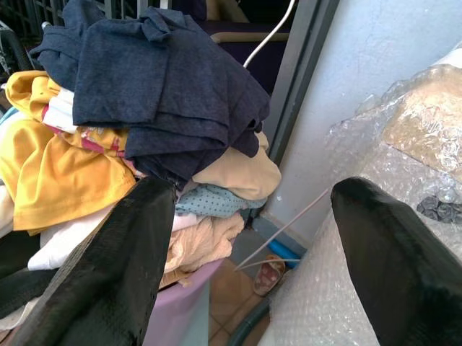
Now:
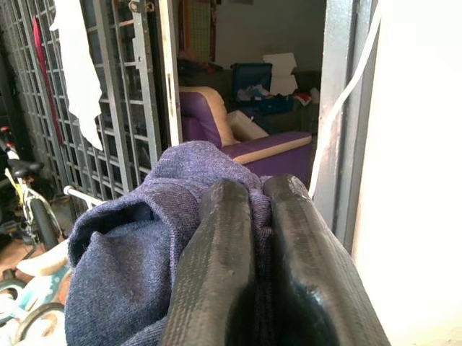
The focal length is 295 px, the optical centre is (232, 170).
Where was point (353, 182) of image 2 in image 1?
[319, 42]
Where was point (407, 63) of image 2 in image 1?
out of view
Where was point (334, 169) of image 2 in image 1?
[307, 27]
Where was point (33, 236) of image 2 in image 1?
[8, 68]
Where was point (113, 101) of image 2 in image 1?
out of view
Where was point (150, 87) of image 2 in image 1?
out of view
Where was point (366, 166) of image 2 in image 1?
[332, 31]
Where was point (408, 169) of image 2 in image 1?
[362, 35]
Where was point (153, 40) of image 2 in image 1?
out of view
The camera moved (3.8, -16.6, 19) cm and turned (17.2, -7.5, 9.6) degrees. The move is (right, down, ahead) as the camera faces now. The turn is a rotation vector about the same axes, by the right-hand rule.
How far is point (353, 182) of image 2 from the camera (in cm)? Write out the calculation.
Same point in image 1: (319, 42)
Lens distortion: small
With the camera's turn undone = (319, 42) rotated by (-17.2, 7.5, -9.6) degrees = (338, 119)
Disparity in y = 119 − 182 = -63 px
Pixels from centre = 119 − 170 = -51 px
Depth = (focal length × move down − pixels from centre × move ahead) / disparity = (295 × (-16.6) − (-51) × 19) / (-63) = (-4897 − (-969)) / (-63) = -3928 / (-63) = 62.3 cm
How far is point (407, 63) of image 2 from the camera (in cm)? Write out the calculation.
Same point in image 1: out of view, so can't triangulate
Estimated depth ≈ 48.8 cm
